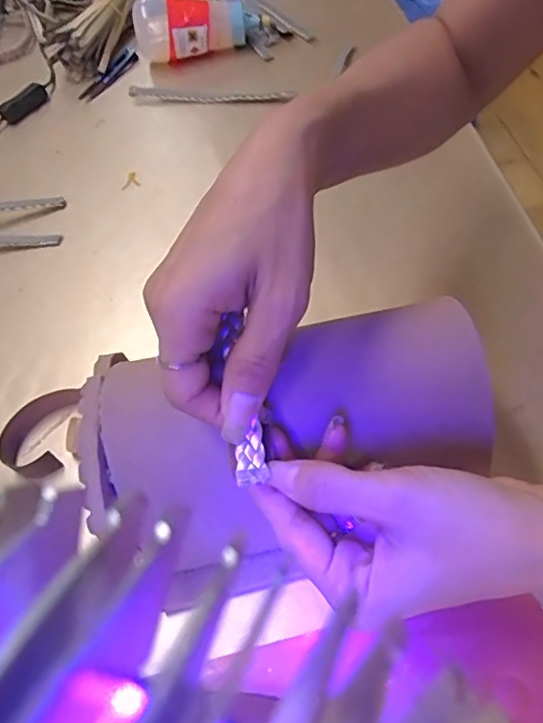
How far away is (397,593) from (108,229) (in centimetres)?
42.9

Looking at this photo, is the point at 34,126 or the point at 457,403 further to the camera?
the point at 34,126

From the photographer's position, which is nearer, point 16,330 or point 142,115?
point 16,330

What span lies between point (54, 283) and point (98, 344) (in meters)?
0.082

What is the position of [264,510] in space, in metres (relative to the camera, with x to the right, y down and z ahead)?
(-0.003, 0.063, 0.226)

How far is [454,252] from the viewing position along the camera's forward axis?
1.471ft

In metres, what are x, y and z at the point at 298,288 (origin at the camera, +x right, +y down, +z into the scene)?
(0.011, -0.029, 0.216)

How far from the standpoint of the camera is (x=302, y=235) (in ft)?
0.715

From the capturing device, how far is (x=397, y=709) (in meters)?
0.267

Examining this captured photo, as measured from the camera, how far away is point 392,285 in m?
0.435

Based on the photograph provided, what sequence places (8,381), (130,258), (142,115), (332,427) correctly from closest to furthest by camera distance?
(332,427) → (8,381) → (130,258) → (142,115)

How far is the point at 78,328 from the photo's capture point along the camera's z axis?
0.462 metres

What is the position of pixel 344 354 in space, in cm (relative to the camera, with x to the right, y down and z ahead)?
(3.6, -0.4, 26.2)

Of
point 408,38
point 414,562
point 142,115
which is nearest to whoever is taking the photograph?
point 414,562

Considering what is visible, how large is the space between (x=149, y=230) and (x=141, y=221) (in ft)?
0.050

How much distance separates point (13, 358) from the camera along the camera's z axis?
17.80 inches

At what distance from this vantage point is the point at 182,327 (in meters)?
0.214

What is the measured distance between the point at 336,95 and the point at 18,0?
2.433ft

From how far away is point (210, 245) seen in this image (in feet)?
0.704

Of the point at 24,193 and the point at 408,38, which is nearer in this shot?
the point at 408,38

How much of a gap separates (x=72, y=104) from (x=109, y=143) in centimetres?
11.1

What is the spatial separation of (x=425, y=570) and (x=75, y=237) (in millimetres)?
446

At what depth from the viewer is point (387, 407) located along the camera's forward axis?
0.258m
